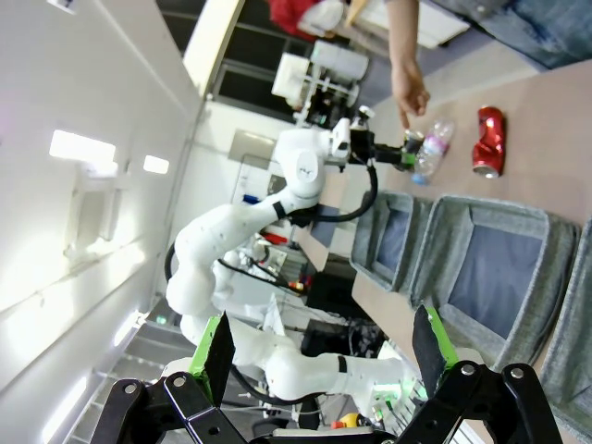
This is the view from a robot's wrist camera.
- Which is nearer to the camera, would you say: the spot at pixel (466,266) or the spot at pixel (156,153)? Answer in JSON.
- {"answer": "spot at pixel (466,266)"}
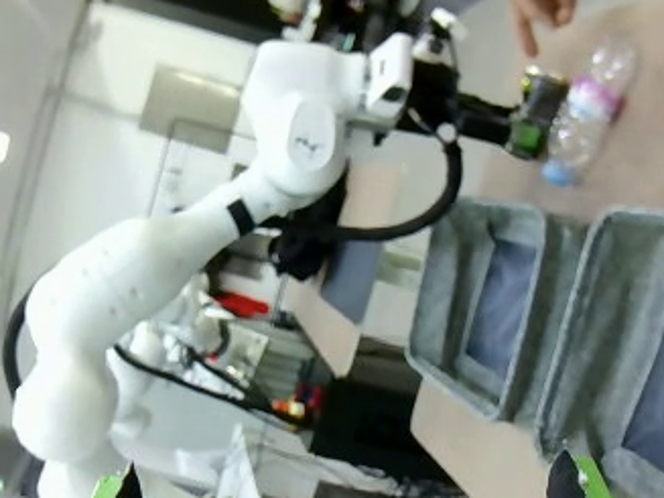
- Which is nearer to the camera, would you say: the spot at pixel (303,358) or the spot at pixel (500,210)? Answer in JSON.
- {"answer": "spot at pixel (500,210)"}
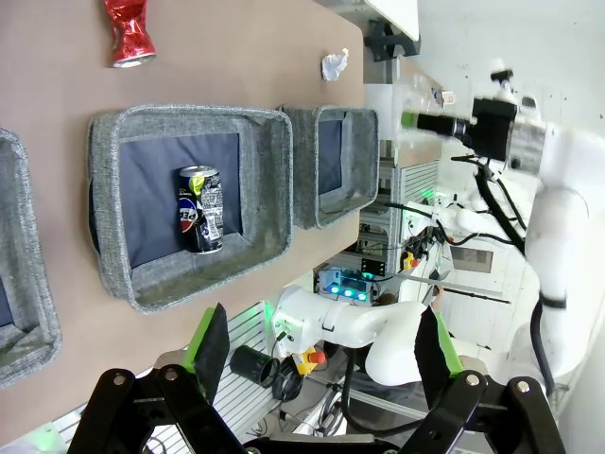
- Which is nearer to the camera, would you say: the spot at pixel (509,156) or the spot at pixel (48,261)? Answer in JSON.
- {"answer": "spot at pixel (48,261)"}
